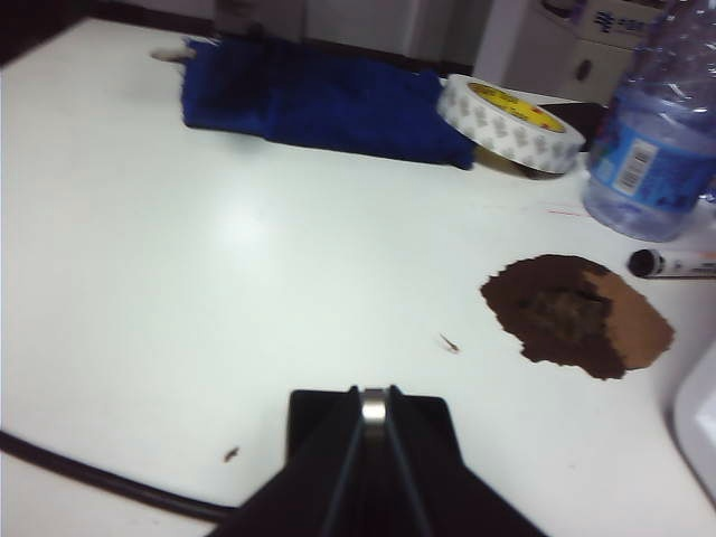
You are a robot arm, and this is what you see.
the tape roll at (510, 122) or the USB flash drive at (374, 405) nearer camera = USB flash drive
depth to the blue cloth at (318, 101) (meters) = 0.373
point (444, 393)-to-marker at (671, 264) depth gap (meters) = 0.099
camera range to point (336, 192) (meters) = 0.307
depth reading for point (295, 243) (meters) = 0.256
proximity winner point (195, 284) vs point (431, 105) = point (195, 284)
